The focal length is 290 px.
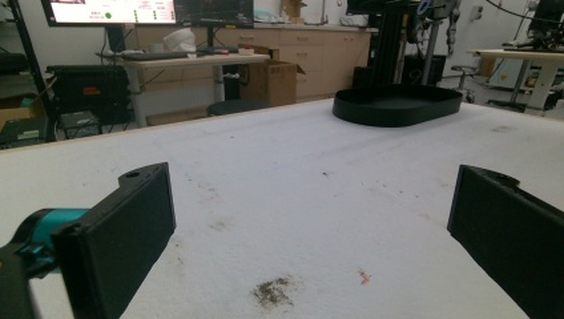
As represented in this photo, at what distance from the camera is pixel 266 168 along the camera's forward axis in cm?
31.2

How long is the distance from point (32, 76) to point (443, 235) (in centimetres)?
301.3

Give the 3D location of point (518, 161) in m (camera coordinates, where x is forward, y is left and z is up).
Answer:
(0.343, -0.283, -0.002)

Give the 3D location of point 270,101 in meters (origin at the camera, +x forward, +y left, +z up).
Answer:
(2.425, 0.096, 0.486)

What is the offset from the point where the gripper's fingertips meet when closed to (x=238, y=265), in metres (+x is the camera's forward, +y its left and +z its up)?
(0.069, 0.037, -0.059)

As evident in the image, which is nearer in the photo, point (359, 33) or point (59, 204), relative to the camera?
point (59, 204)

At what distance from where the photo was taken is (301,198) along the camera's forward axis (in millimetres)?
256

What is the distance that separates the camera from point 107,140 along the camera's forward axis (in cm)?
38.2

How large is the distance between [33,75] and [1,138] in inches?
55.50

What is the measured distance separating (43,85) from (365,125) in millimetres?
2757

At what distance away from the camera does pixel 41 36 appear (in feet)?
7.89

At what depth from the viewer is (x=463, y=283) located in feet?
0.56

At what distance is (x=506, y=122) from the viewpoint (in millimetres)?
493

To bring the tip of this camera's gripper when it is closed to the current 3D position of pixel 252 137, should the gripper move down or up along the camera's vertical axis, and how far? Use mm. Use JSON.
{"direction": "up", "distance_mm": 38}

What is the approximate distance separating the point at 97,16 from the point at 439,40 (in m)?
3.80

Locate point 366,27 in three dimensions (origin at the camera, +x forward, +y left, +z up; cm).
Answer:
(330.9, -97.0, 152.5)

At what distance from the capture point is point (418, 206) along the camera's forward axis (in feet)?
0.81

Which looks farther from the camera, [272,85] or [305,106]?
[272,85]

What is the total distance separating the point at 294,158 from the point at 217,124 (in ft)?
0.56

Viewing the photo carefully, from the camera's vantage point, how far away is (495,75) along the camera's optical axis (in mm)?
3559

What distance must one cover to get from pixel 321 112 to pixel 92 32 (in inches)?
115.74

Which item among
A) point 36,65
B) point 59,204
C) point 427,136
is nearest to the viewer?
point 59,204

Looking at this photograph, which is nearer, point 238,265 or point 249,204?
point 238,265

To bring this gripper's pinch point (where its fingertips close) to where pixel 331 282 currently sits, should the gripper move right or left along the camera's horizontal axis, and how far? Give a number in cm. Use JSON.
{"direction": "right", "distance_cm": 2.0}

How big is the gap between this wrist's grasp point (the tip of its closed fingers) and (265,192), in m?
0.15

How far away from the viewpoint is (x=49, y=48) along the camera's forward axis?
2.45 meters

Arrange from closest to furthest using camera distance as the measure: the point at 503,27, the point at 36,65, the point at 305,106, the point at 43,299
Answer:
the point at 43,299
the point at 305,106
the point at 36,65
the point at 503,27
